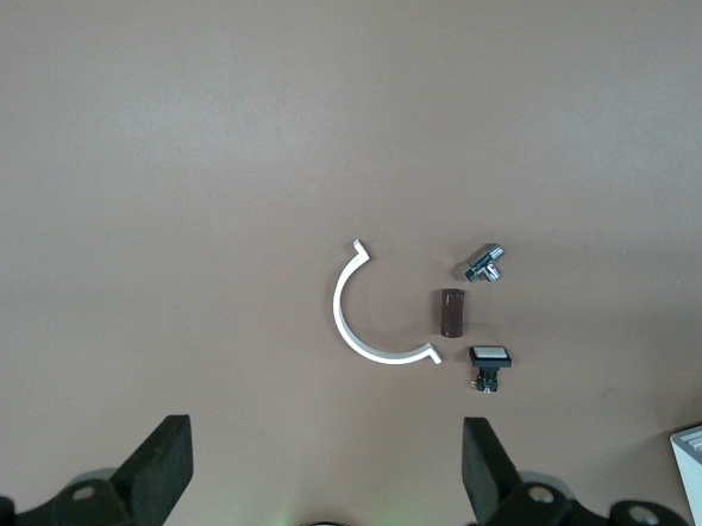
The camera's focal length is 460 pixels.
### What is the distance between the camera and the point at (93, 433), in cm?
69.2

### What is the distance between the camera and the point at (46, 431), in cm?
69.5

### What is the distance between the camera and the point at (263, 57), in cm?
58.1

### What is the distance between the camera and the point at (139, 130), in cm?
60.5

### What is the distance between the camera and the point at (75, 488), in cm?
10.8

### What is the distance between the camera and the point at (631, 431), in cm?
64.8

